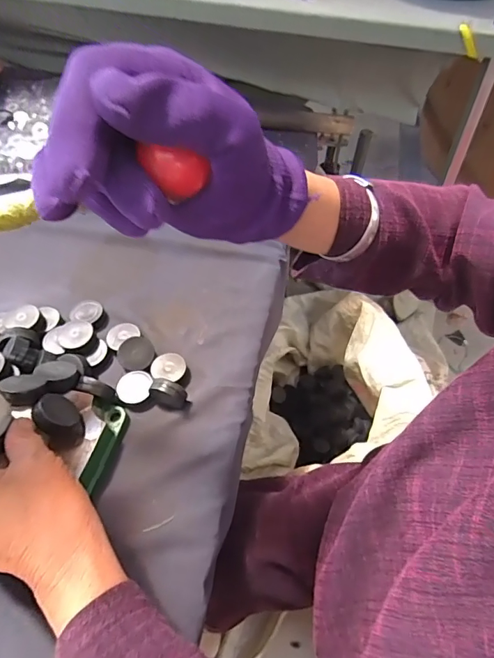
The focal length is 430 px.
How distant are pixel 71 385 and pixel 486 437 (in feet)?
1.07

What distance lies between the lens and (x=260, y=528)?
0.41 meters

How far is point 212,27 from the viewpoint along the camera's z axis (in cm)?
55.6

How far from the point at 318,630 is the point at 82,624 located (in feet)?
0.58

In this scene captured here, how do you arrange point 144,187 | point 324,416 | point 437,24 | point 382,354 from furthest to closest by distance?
point 324,416, point 382,354, point 437,24, point 144,187

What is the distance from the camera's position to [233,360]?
0.43 metres

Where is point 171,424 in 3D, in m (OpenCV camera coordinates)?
(-0.065, 0.084, 0.397)

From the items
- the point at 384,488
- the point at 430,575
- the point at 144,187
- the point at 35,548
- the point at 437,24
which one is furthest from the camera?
the point at 437,24

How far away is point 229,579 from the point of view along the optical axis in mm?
407

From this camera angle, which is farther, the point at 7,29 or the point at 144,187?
the point at 7,29

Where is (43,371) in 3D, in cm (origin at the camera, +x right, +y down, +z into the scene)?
(-17.0, 3.5, 38.5)

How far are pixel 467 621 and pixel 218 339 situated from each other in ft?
1.01

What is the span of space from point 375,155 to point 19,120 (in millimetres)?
1243

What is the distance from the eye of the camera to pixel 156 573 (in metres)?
0.34

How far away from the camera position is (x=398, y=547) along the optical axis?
0.30 m

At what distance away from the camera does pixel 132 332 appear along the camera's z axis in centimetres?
44.2

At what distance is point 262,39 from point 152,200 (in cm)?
49.8

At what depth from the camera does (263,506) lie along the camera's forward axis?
42.4cm

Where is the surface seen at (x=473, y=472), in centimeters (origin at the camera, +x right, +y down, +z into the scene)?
(13.8, 8.7, 25.3)

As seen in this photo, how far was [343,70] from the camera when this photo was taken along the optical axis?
60.4cm

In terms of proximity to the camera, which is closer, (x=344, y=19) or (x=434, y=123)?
(x=344, y=19)

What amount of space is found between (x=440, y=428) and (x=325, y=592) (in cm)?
15.7

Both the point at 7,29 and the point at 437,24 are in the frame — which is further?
the point at 7,29
